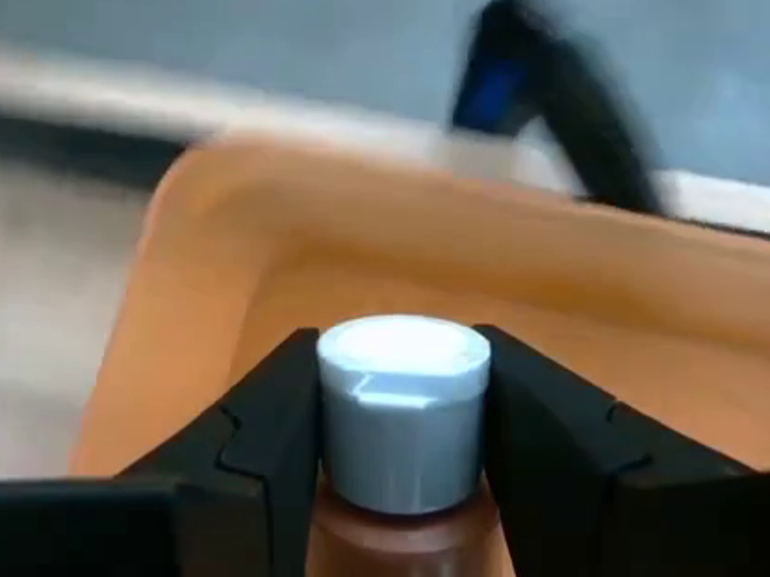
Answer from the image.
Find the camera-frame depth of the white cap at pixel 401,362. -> Approximately 8.7 centimetres.
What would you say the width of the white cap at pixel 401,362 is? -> 2.2 centimetres or so.
